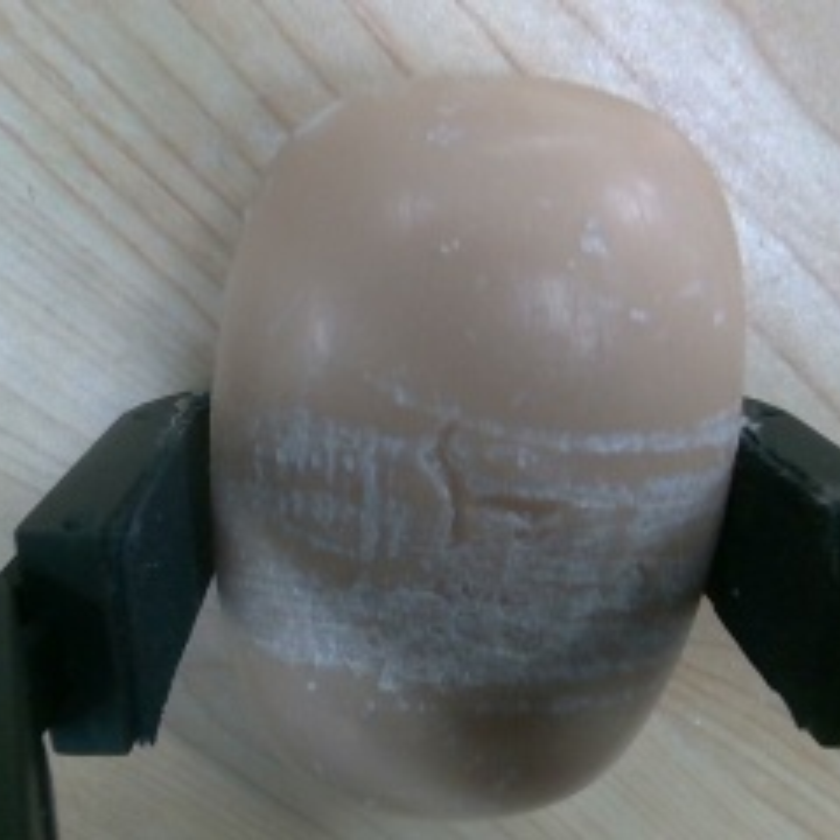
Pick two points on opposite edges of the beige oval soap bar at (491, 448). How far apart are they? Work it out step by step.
True size ~ 5.2 cm
Endpoints: (215, 448), (733, 448)
Size in pixels = 733 - 215 = 518 px
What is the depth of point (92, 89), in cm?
8.7
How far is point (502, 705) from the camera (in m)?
0.079
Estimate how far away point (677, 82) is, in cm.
8.5
